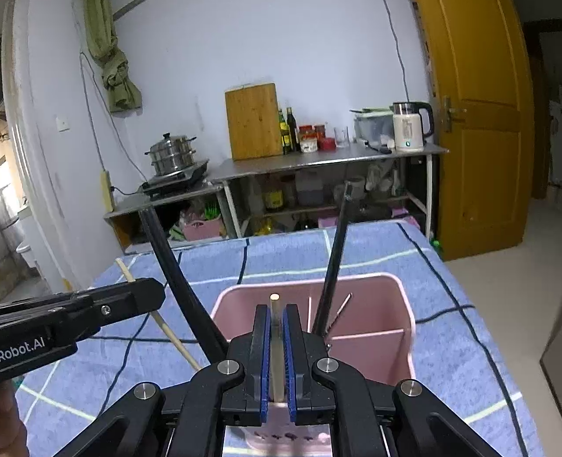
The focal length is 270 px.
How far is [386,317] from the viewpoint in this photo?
0.209 meters

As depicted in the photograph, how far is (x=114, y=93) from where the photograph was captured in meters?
1.329

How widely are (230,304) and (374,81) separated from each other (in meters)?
1.620

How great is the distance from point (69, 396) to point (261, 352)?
410mm

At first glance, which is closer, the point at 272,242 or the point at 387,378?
the point at 387,378

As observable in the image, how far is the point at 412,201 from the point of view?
4.763 ft

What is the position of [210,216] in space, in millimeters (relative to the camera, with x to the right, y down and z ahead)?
(-351, -64, 1327)

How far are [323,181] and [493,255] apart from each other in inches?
48.86

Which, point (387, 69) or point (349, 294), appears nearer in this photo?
point (349, 294)

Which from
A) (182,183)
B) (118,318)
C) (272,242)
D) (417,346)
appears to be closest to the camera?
(118,318)

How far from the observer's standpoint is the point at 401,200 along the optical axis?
58.07 inches

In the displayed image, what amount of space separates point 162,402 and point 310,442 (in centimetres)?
19.7

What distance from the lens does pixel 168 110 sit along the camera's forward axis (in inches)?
59.48

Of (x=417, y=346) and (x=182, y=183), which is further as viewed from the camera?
(x=182, y=183)

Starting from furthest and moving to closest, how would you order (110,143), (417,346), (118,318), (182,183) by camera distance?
(110,143), (182,183), (417,346), (118,318)

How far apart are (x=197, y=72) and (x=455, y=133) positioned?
1513 millimetres

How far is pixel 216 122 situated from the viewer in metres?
1.546

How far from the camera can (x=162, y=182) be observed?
50.24 inches

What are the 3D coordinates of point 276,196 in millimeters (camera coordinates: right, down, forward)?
(-28, -187, 1569)

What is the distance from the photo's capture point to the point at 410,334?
0.156 metres

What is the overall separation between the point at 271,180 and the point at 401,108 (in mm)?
825

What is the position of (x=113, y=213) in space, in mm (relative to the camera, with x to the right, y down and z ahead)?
(-919, -99, 1283)

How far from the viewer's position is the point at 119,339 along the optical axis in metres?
0.362
